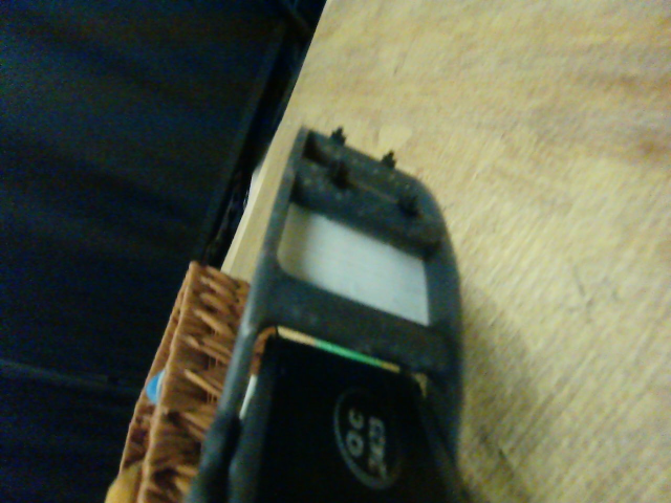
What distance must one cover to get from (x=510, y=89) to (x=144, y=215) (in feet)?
1.791

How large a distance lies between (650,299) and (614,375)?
21mm

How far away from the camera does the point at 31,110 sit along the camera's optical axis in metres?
0.457

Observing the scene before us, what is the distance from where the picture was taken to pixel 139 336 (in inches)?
23.71

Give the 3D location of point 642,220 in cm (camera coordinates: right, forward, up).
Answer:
(9.2, 8.2, 0.5)

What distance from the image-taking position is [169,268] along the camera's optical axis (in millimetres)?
589

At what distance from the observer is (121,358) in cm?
60.0

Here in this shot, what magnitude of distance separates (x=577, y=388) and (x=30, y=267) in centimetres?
65.1

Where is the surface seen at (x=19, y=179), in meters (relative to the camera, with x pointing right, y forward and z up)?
(-0.407, 0.476, 0.085)

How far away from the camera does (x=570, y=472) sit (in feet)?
0.263

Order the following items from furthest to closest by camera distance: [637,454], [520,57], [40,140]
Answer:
[40,140]
[520,57]
[637,454]

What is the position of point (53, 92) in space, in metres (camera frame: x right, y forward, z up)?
(-0.346, 0.459, 0.205)

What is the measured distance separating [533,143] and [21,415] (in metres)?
0.774

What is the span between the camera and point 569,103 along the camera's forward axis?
4.30 inches

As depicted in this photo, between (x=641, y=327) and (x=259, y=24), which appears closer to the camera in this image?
(x=641, y=327)

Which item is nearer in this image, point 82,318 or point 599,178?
point 599,178

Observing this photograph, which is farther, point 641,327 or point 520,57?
point 520,57

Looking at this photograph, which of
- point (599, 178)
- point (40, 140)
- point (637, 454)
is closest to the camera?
point (637, 454)

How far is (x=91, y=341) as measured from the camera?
57.4 cm

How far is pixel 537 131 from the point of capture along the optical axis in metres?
0.117

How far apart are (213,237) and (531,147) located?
0.545m

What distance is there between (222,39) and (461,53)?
1.482 ft

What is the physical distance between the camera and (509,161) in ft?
0.406
